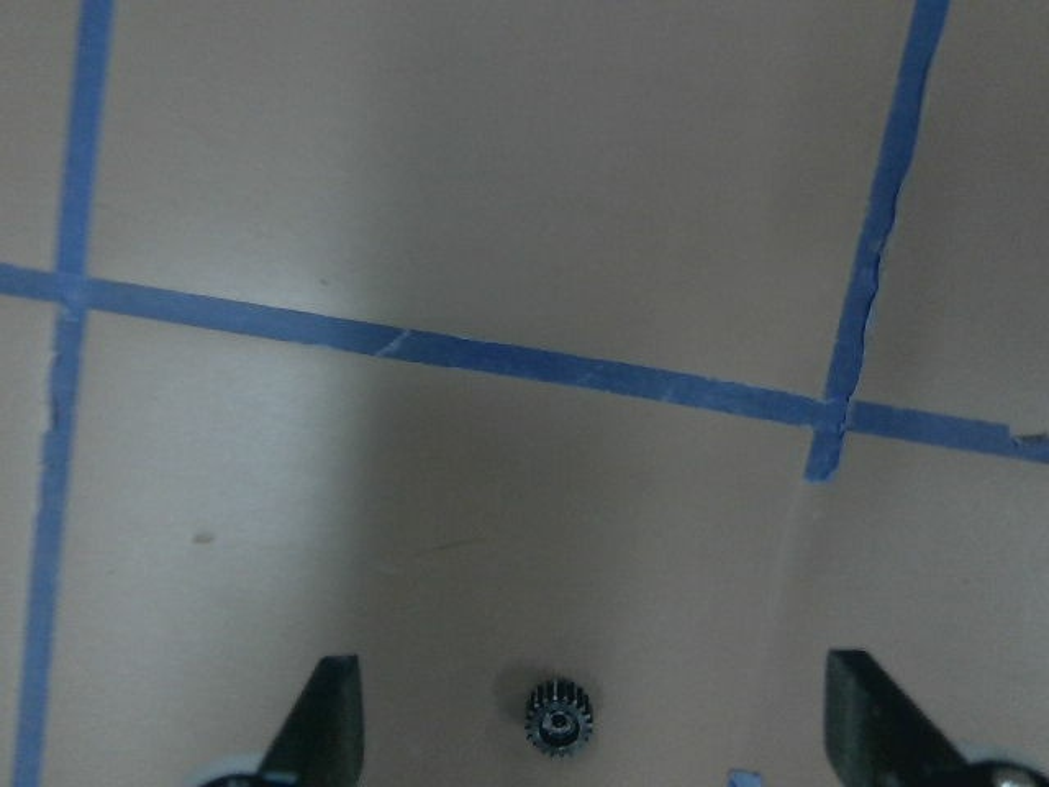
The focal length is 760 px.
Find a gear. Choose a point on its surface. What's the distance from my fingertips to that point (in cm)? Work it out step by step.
Where the fingertips would meet: at (587, 668), depth: about 16.0 cm
Gear: at (558, 720), depth: about 24.3 cm
Ahead = object depth - fingertip depth = 24.3 - 16.0 = 8.3 cm
Right of the fingertips: about -0.3 cm
Down from the fingertips: about 4.7 cm
Distance = sqrt(ahead^2 + right^2 + down^2) = sqrt(8.3^2 + (-0.3)^2 + 4.7^2) = 9.5 cm
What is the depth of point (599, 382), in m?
0.229
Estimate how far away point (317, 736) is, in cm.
11.8
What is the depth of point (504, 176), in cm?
22.2
